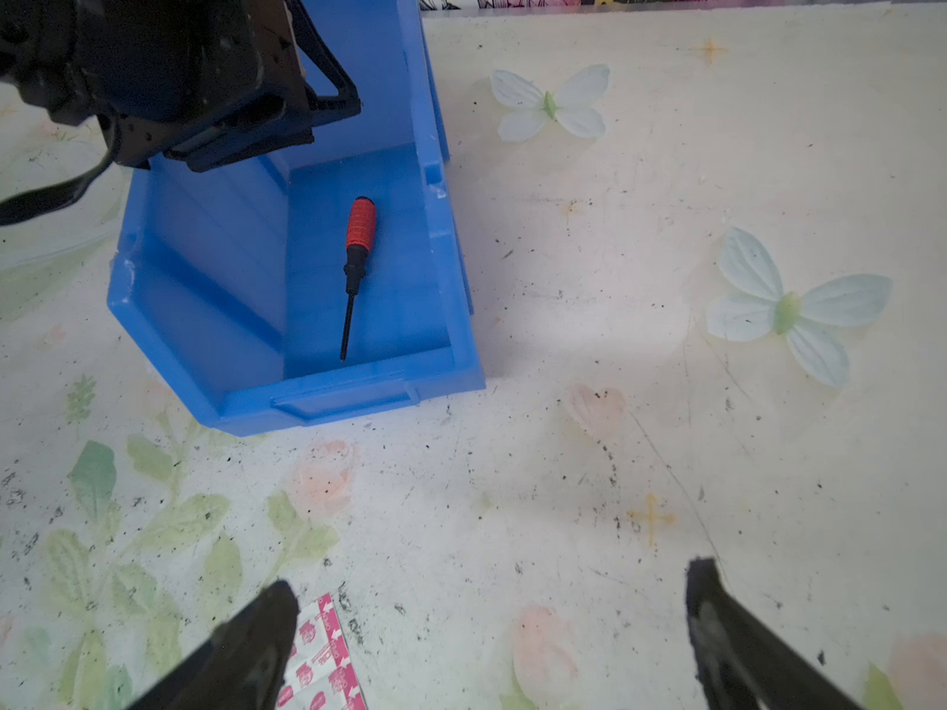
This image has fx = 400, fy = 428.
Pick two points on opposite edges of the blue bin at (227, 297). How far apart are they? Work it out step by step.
Actual size ≈ 15.3 cm
Edges: (118, 245), (447, 190)
Apparent size = √((447 − 118)² + (245 − 190)²) = 334 px
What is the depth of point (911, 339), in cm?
24.5
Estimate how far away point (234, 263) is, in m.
0.246
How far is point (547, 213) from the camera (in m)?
0.304
